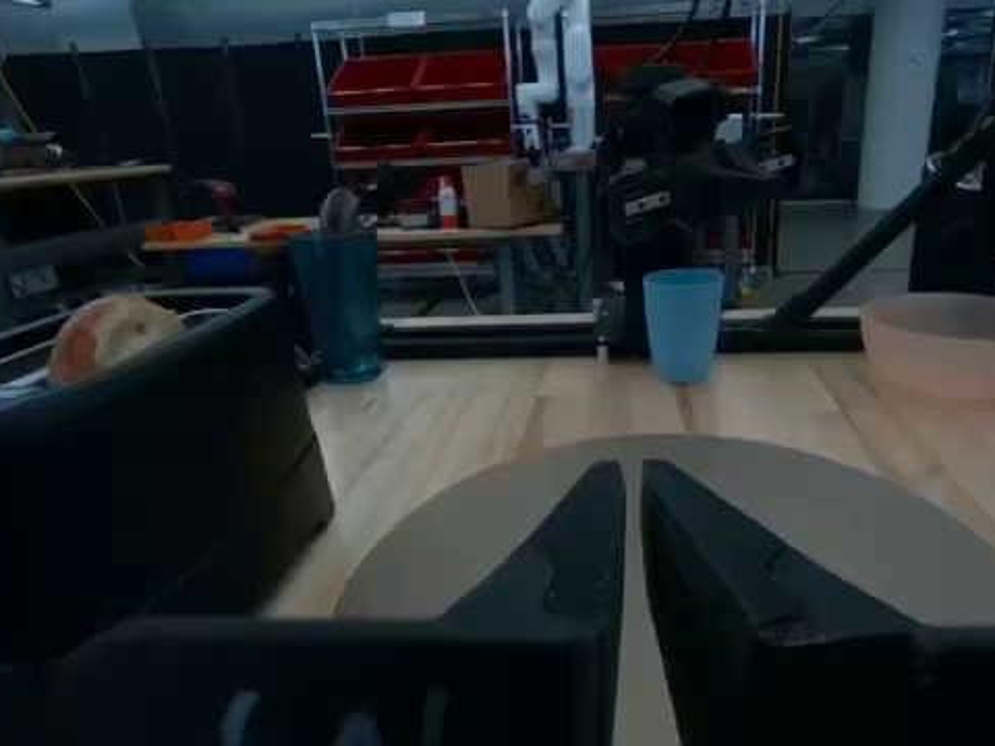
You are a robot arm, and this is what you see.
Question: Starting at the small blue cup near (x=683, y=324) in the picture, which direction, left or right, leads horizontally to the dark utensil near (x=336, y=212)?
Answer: left

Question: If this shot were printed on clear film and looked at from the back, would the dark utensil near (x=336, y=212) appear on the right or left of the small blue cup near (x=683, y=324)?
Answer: right

